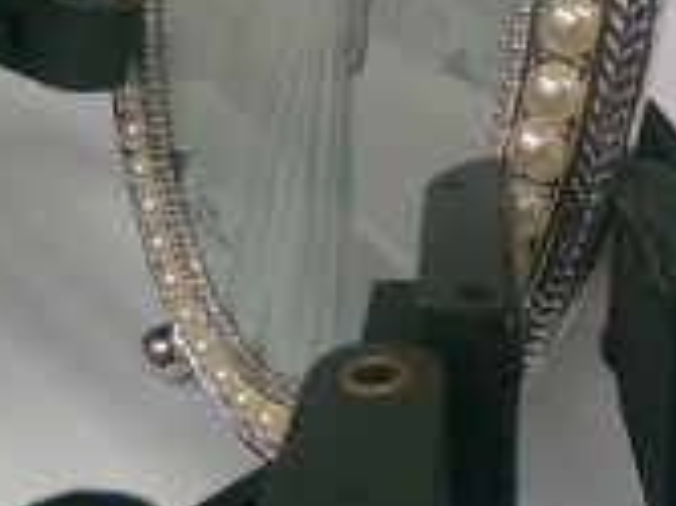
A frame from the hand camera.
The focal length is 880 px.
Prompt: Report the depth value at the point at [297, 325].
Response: ~15.9 centimetres

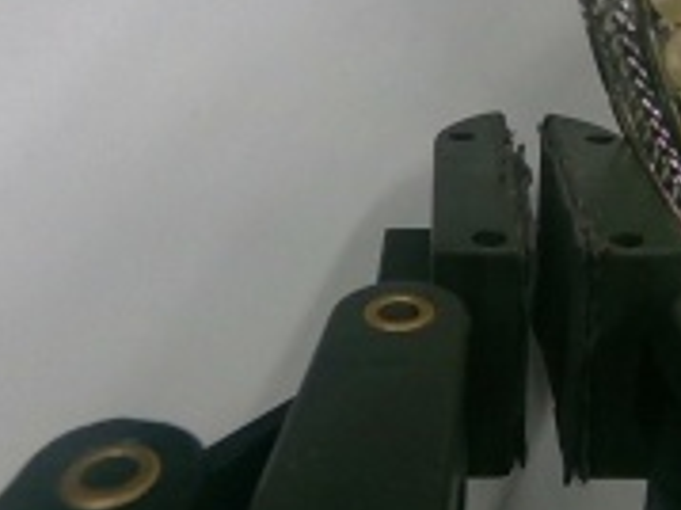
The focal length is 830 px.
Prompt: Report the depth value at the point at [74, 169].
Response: ~12.2 centimetres

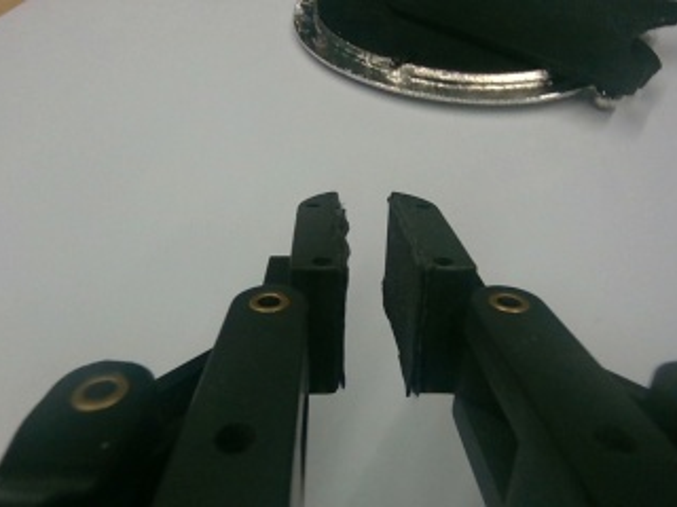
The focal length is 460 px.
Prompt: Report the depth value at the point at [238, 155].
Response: ~21.2 centimetres

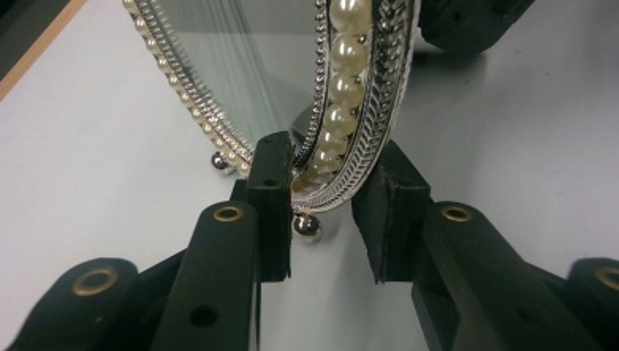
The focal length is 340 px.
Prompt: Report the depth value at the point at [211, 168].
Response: ~17.3 centimetres

